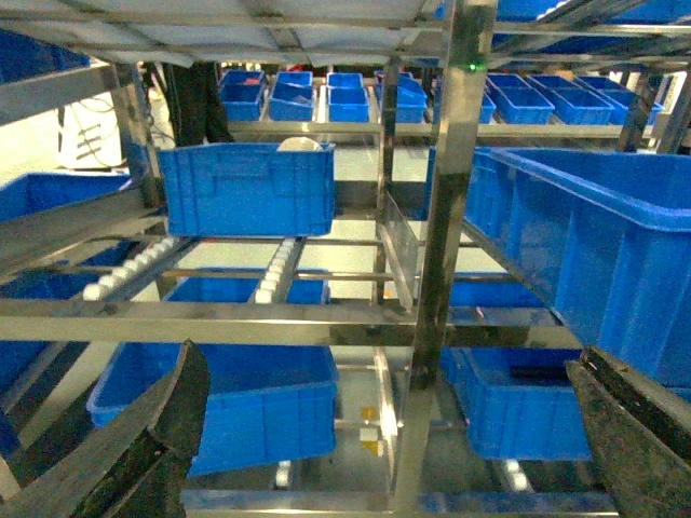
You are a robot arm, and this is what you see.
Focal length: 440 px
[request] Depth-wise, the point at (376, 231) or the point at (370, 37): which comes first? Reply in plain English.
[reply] The closer one is the point at (370, 37).
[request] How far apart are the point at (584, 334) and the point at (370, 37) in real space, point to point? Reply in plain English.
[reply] Looks like 22.6 inches.
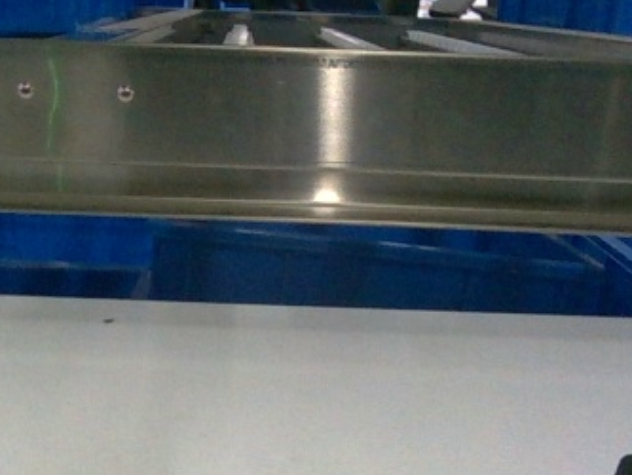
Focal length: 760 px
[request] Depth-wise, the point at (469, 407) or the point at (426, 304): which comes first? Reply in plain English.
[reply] The closer one is the point at (469, 407).
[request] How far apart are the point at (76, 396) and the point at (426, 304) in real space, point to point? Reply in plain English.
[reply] Looks like 18.3 inches.
